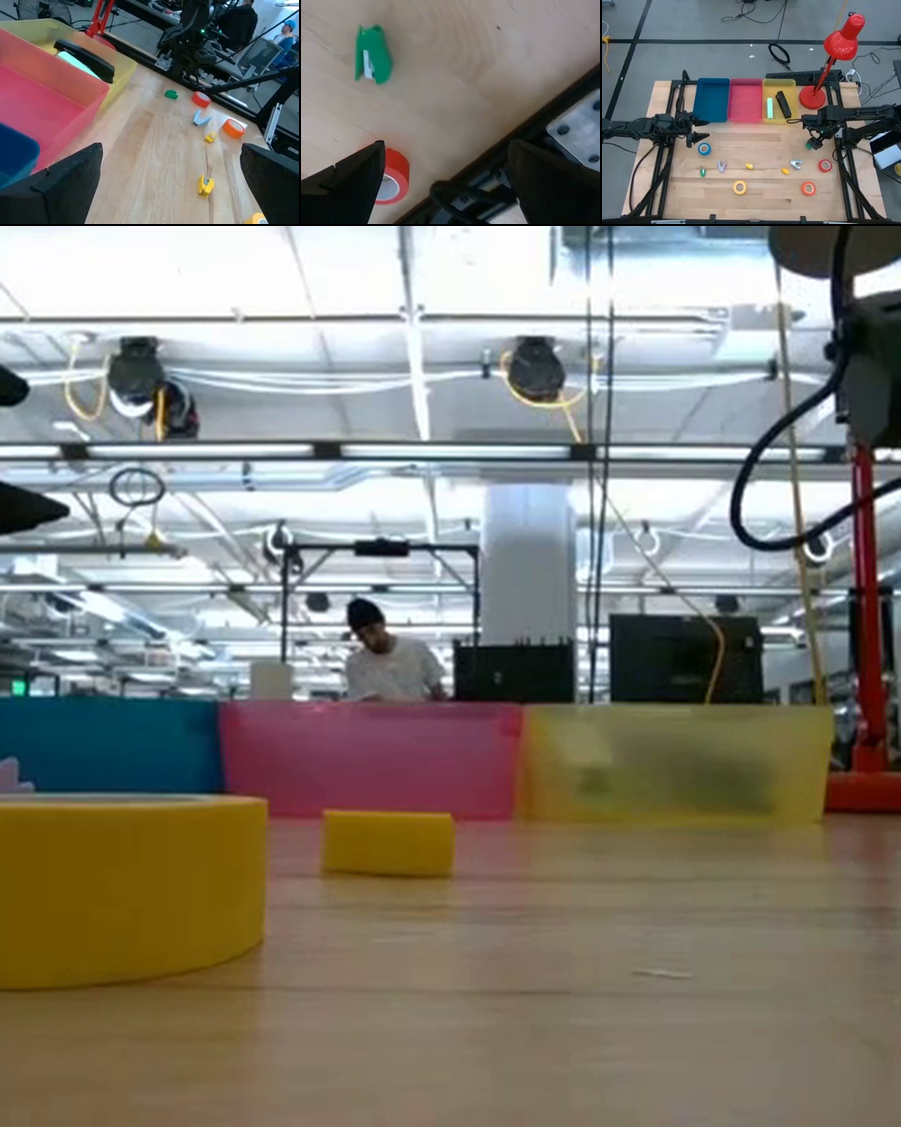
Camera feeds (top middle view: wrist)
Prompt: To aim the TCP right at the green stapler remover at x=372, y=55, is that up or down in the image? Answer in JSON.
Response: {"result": "up"}

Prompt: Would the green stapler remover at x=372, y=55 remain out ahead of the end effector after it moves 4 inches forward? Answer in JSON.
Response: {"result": false}

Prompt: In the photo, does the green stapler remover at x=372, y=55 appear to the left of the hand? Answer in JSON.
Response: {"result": true}

